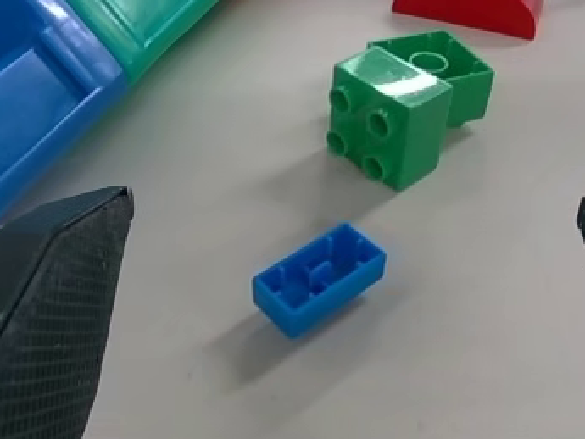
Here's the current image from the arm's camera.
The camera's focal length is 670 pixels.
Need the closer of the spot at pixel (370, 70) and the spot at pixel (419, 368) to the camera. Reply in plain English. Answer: The spot at pixel (419, 368), it seems.
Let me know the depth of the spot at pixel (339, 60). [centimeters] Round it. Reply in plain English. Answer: Around 26 centimetres.
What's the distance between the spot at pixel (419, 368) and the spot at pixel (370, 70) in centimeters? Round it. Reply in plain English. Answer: ~9 centimetres
